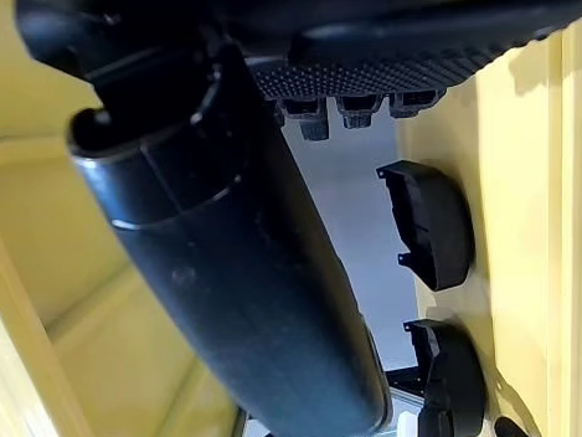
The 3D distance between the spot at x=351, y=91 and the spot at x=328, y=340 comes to 5 centimetres.
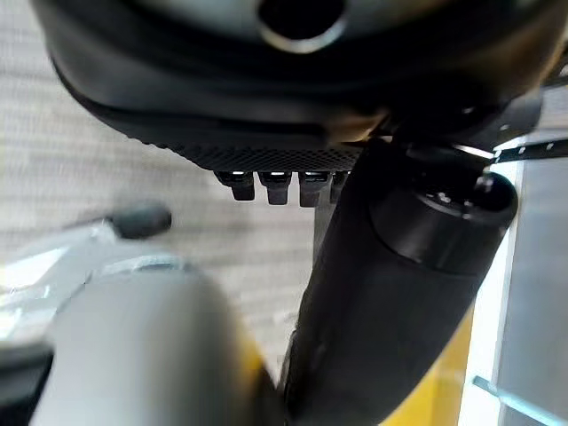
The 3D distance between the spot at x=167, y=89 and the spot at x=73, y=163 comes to 58 centimetres.
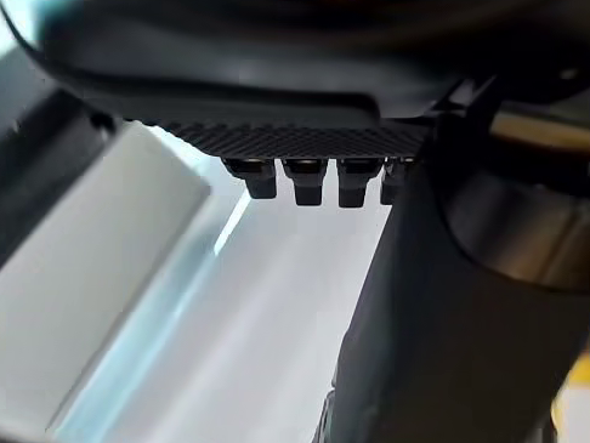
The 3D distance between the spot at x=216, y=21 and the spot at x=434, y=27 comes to 3 centimetres.
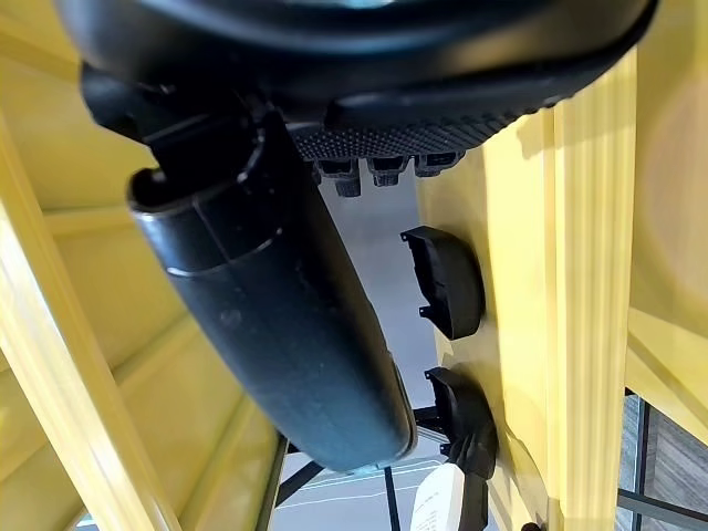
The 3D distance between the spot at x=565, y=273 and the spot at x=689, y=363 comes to 57 centimetres.
